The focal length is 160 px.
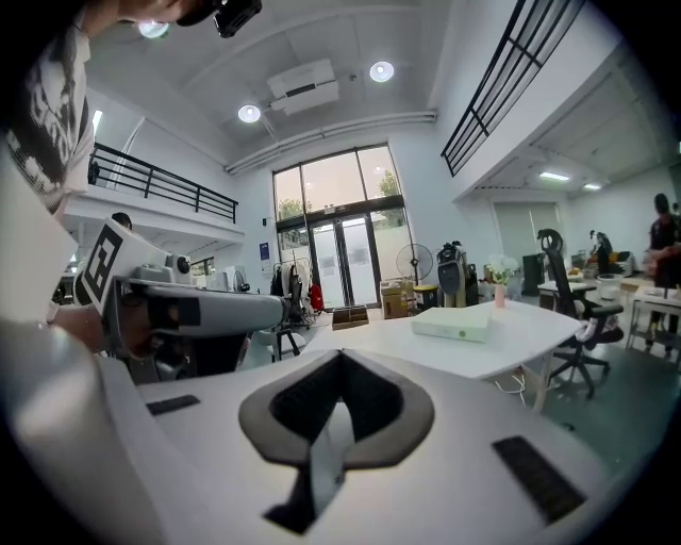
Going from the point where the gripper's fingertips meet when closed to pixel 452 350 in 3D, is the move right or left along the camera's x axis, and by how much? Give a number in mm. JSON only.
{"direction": "right", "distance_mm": 403}

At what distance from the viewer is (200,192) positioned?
3031 millimetres

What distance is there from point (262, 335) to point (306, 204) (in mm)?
3753

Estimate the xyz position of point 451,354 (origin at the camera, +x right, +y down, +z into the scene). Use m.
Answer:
(0.375, 0.292, 0.433)

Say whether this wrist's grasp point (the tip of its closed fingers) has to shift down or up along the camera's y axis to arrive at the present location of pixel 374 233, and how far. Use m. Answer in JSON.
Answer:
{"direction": "up", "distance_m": 0.910}

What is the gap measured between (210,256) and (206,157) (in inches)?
122.82

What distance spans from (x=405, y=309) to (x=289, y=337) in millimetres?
2337

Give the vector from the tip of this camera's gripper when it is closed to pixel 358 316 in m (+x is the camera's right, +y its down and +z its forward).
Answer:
(0.106, 0.210, 0.731)

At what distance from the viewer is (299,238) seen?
4.238 meters

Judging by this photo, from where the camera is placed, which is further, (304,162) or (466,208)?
(304,162)

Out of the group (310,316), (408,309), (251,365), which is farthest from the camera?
(310,316)

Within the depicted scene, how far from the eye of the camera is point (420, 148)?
10.953 feet

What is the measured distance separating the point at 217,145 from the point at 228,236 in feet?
9.491

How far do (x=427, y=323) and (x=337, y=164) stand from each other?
472.3 cm

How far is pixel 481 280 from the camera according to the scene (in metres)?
2.639

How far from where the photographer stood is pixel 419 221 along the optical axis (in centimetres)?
341.5

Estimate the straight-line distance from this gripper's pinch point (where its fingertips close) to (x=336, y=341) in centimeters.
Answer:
71.2

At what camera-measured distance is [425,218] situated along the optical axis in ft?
11.087

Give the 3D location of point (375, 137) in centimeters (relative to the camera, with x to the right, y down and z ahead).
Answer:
(97.2, -356.9, 362.7)

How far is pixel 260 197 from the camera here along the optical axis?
4.161 meters

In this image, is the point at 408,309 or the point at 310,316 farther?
the point at 310,316

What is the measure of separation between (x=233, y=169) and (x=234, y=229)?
2048mm

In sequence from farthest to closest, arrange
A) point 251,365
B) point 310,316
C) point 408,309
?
point 310,316 > point 408,309 > point 251,365

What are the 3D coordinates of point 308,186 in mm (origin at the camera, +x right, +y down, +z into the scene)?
(-896, -2306, 4220)

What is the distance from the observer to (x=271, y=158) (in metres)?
3.876

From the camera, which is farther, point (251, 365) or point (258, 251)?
point (258, 251)

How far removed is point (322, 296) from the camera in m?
4.135
